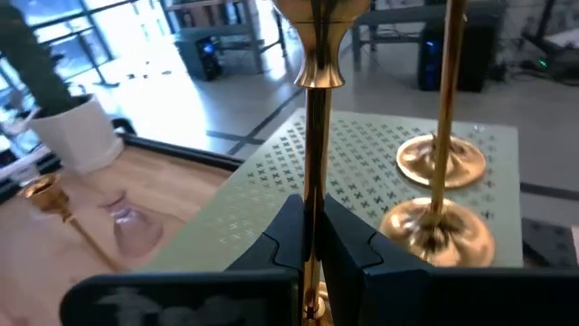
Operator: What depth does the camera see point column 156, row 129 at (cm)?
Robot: 273.7 centimeters
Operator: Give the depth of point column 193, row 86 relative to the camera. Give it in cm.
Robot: 350.4 centimeters
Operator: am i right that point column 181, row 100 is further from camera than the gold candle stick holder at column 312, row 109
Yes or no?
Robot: yes
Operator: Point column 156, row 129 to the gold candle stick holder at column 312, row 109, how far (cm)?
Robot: 294.2 centimeters
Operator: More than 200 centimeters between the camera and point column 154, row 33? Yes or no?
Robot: yes
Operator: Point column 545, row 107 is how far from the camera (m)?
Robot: 1.959 meters
